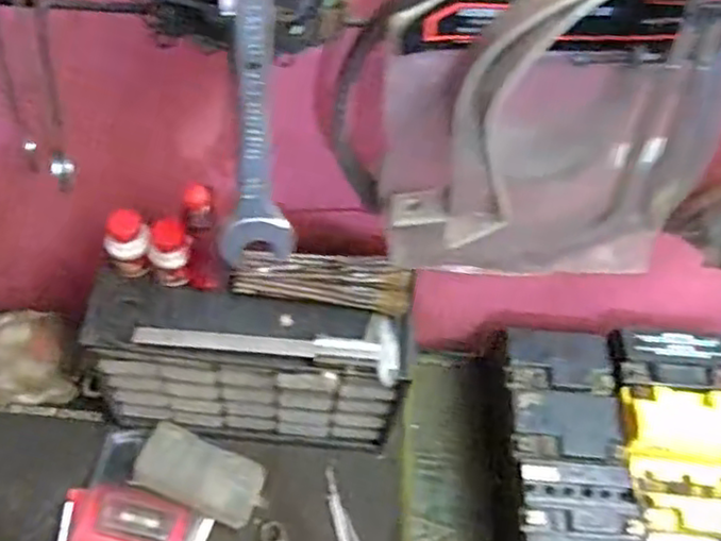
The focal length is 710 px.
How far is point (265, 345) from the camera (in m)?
0.675
